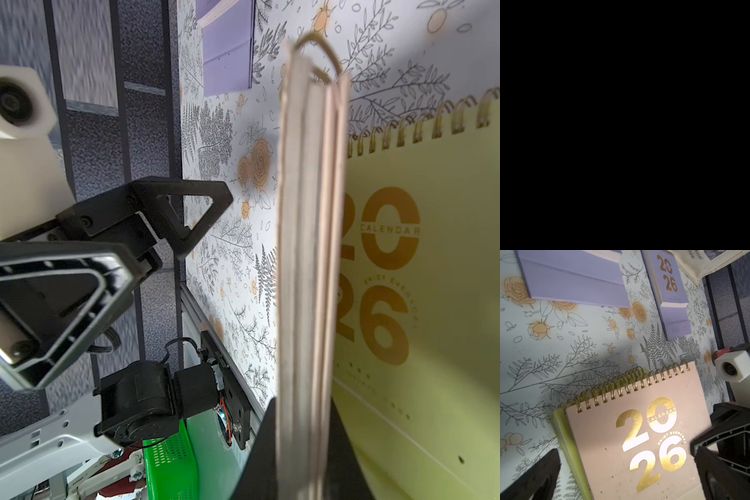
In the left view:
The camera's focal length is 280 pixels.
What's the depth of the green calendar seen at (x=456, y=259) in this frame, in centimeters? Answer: Approximately 10.0 centimeters.
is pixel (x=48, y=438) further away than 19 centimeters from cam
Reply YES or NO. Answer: YES.
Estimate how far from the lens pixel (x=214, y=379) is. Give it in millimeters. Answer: 422 millimeters.
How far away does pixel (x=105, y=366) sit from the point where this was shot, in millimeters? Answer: Looks like 697 millimeters.
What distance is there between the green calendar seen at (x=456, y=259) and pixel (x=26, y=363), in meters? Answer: I'd say 0.187 meters.
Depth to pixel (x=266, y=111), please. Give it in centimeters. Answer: 25.2 centimeters or so.
